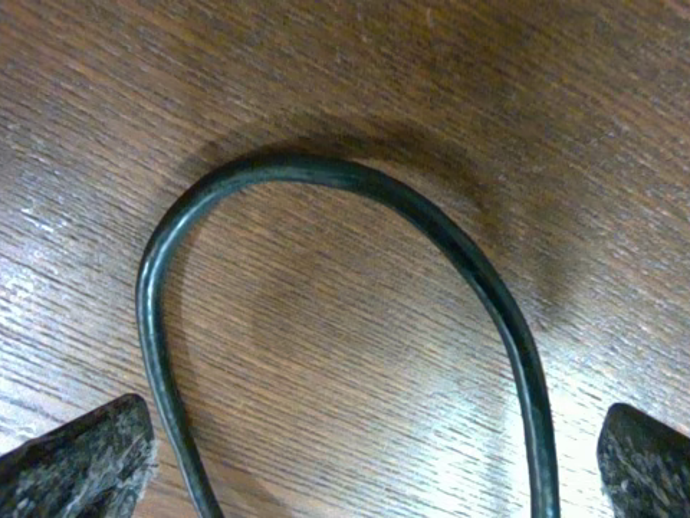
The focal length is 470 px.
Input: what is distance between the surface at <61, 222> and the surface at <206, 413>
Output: 5.9 cm
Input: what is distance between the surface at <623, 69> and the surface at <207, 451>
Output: 13.6 cm
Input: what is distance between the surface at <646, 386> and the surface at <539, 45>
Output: 8.5 cm
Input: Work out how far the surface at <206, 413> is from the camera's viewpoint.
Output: 12.7 cm
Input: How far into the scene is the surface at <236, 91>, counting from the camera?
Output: 9.5 cm
